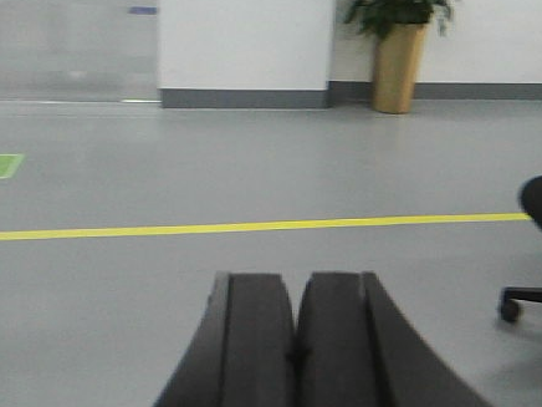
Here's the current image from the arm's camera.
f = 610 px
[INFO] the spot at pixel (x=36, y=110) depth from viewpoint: 3.240 m
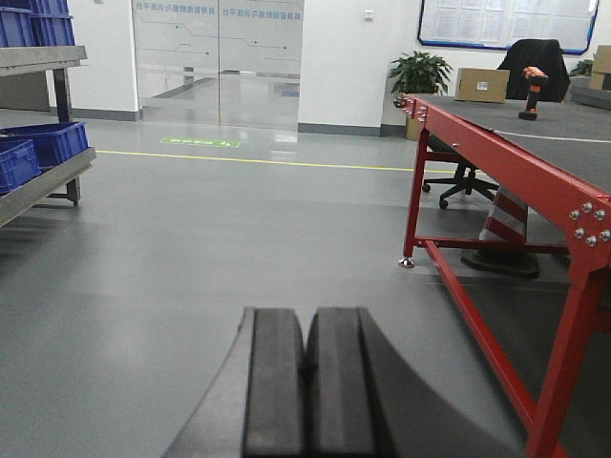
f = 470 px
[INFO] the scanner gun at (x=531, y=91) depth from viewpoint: 1.755 m
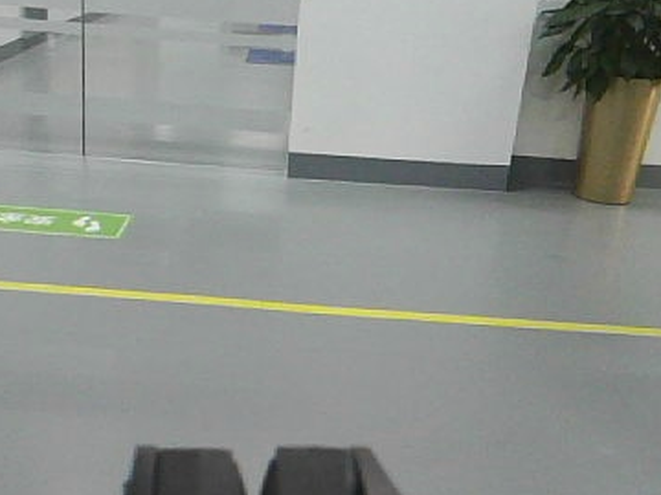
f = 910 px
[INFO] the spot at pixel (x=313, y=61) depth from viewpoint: 3.808 m
